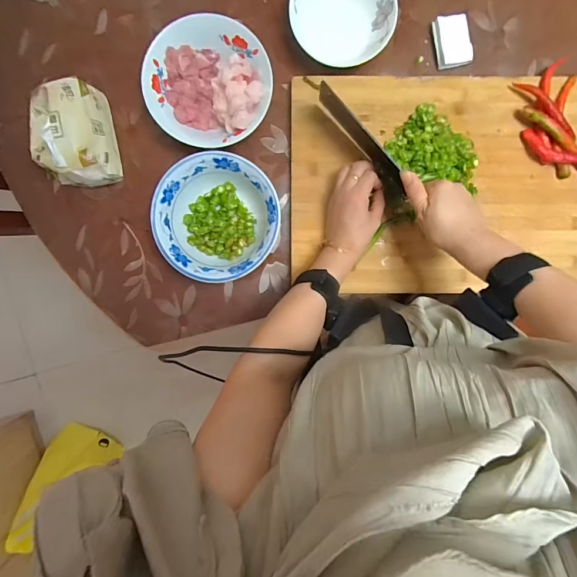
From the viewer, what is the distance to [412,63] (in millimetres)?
540

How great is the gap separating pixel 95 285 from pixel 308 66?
47.8 centimetres

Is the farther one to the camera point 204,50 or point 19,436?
point 19,436

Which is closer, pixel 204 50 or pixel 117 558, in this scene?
pixel 117 558

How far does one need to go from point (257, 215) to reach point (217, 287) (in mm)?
132

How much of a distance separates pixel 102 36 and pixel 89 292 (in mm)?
399

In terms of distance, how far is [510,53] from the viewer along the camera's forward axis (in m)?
0.54

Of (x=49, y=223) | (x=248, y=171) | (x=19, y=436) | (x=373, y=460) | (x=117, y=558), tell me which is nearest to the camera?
(x=117, y=558)

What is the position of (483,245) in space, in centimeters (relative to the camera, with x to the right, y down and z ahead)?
(22.0, -4.9, 40.2)

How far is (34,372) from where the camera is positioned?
168.3 cm

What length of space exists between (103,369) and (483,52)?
219.6 centimetres

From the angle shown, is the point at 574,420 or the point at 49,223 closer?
the point at 574,420

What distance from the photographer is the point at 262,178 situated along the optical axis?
497 millimetres

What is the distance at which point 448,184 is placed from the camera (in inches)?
17.52

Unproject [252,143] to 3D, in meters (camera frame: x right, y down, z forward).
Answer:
(-0.055, -0.221, 0.543)

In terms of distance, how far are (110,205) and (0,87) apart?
0.775ft

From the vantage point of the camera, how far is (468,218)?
1.403 feet

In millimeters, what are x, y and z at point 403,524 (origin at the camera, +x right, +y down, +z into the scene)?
(39, 81, 122)

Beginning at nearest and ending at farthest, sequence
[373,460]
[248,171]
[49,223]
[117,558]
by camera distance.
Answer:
[117,558]
[373,460]
[248,171]
[49,223]

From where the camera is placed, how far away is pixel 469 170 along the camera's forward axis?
20.96 inches

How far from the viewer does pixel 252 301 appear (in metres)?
0.57

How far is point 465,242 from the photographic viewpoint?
405 millimetres

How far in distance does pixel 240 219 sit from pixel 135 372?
2014 mm
